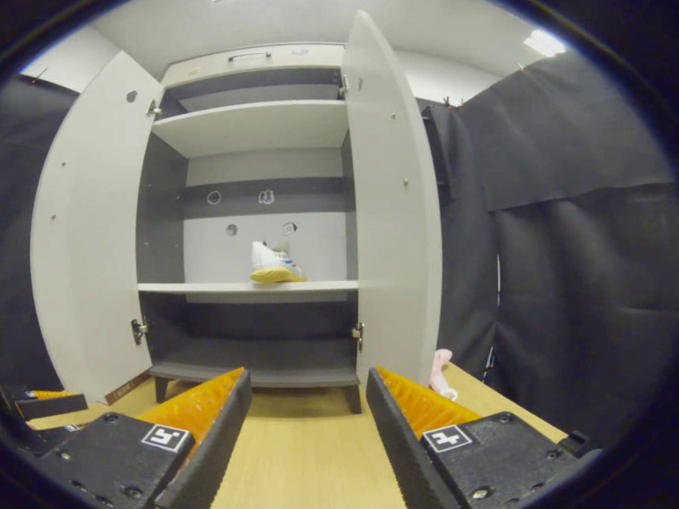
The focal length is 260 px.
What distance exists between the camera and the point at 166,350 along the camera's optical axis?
0.483 m

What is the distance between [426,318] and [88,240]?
1.666 ft

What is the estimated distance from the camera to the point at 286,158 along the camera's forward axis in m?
0.744

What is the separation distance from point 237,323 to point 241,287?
0.326 meters

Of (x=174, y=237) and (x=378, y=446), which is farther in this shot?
(x=174, y=237)

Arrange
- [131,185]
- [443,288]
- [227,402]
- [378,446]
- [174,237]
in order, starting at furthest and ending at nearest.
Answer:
[443,288], [174,237], [131,185], [378,446], [227,402]

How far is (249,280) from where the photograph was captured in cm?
71.5

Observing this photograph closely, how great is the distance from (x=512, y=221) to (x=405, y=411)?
45.32 inches

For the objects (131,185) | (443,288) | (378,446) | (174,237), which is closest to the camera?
(378,446)

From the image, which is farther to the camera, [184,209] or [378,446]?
[184,209]

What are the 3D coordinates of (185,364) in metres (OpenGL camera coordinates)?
(-0.342, -0.279, -0.445)

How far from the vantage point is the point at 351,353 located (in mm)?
569

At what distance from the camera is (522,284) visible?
2.901 feet

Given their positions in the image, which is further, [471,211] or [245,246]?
[471,211]

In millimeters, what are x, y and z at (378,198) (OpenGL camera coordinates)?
(55, 87, -341)

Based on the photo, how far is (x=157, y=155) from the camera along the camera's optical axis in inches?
19.36

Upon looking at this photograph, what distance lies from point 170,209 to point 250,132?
33.3 centimetres

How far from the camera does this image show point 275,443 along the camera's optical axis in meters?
0.339

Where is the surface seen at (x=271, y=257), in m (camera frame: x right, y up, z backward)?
(-0.117, -0.006, -0.430)

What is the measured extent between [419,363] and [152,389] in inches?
27.31

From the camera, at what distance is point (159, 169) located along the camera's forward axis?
0.514m

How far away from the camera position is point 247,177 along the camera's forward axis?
728 millimetres

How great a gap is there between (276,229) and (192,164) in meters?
0.400
